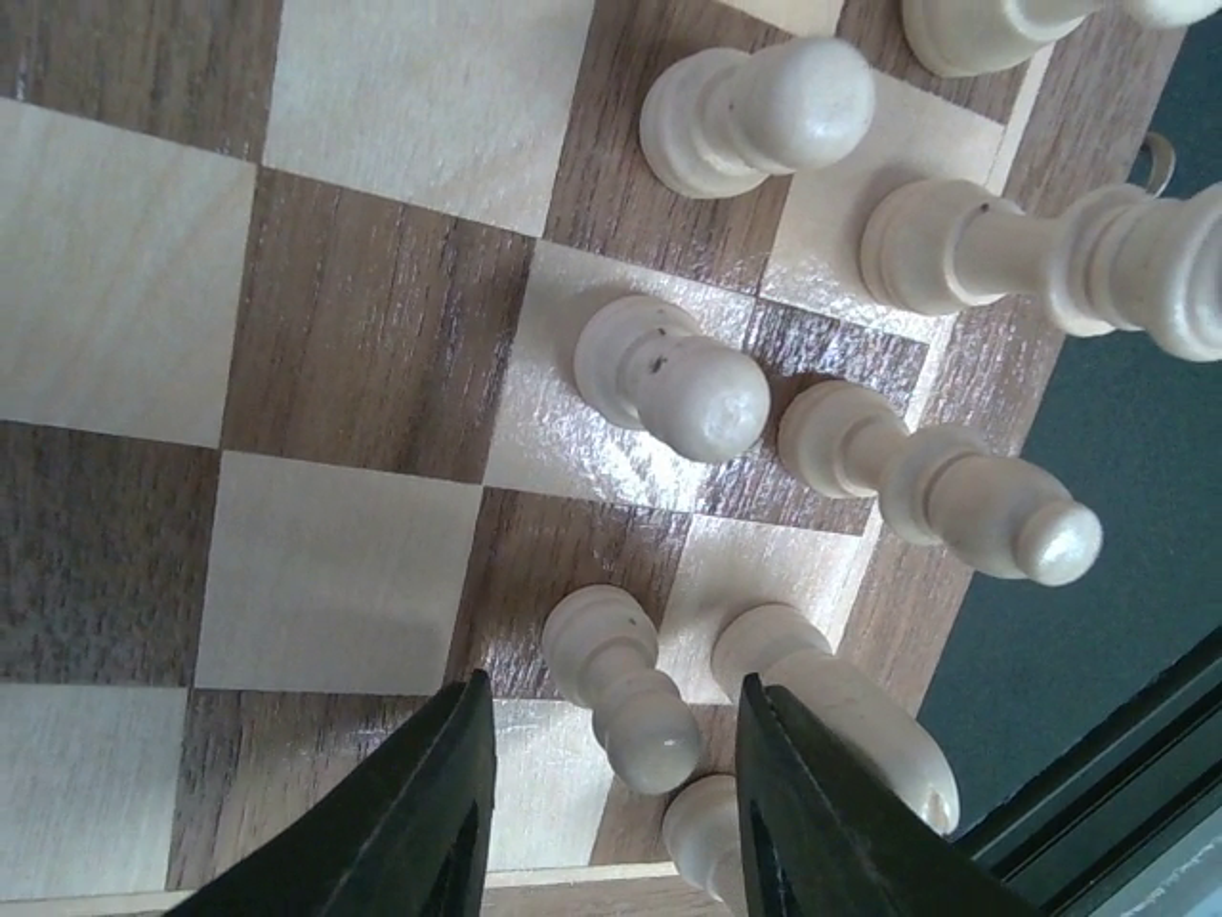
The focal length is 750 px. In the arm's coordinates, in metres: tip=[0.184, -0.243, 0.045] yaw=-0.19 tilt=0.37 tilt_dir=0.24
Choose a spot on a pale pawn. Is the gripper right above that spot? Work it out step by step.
Pale pawn: pixel (600, 639)
Going straight down, the gripper lands at: (618, 721)
Offset right in the image ~ -0.001 m
Offset up in the image ~ 0.009 m
Image right, in the arm's axes = (cos(yaw), sin(yaw)) = (cos(-0.19), sin(-0.19)) = (0.982, -0.189)
Image up, in the arm's axes = (-sin(yaw), cos(yaw)) = (0.189, 0.982)
Move = offset right * image right + offset up * image up = -0.001 * (0.982, -0.189) + 0.009 * (0.189, 0.982) = (0.001, 0.009) m
New position = tip + move = (0.184, -0.243) + (0.001, 0.009) = (0.185, -0.234) m
Length of the move = sqrt(0.001**2 + 0.009**2) = 0.009 m
Lined up (within 0.02 m)? 0.009 < 0.02, so yes
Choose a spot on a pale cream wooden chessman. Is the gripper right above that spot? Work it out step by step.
Pale cream wooden chessman: pixel (999, 511)
Going straight down, the gripper lands at: (618, 721)
Offset right in the image ~ 0.031 m
Offset up in the image ~ 0.034 m
Image right, in the arm's axes = (cos(yaw), sin(yaw)) = (cos(-0.19), sin(-0.19)) = (0.982, -0.189)
Image up, in the arm's axes = (-sin(yaw), cos(yaw)) = (0.189, 0.982)
Move = offset right * image right + offset up * image up = 0.031 * (0.982, -0.189) + 0.034 * (0.189, 0.982) = (0.037, 0.028) m
New position = tip + move = (0.184, -0.243) + (0.037, 0.028) = (0.221, -0.215) m
Length of the move = sqrt(0.037**2 + 0.028**2) = 0.046 m
Lined up (within 0.02 m)? 0.046 >= 0.02, so no
